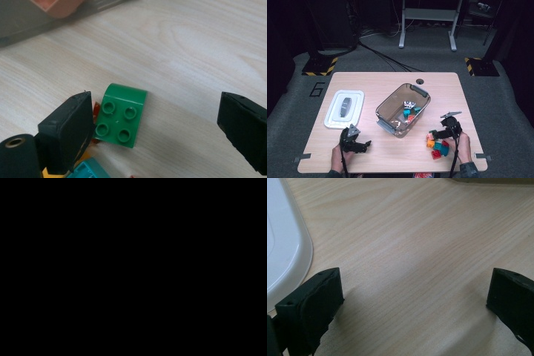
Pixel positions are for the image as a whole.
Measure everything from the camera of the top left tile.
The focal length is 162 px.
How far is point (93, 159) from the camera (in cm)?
12.7
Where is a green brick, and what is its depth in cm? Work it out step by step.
Location: (120, 115)
Endpoints: (112, 143), (126, 87)
Size in pixels = √((126 - 112)² + (143 - 87)²) = 58 px
Actual size ≈ 4.4 cm
Distance = focal length × actual size / size in pixels = 162 × 4.4 / 58 = 12.3 cm
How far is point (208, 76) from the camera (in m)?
0.146
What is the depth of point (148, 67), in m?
0.151
